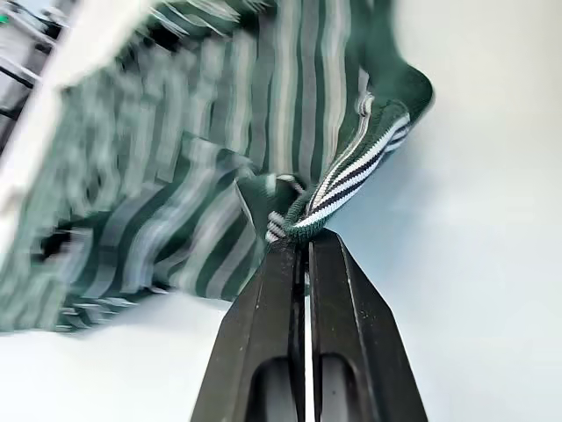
Which object, the spot at (147, 87) or the spot at (114, 276), has more distance to the camera? the spot at (147, 87)
What distance separates the spot at (463, 371) from the camera? No need to be exact. 103 mm
Work out how far the spot at (104, 298) is from the camera's viewpoint. No need to be exact. 195 mm
is the spot at (198, 101) behind the spot at (166, 47) depth-wise no
Estimate the distance from the camera to the spot at (323, 144). No need to be exact. 151 mm
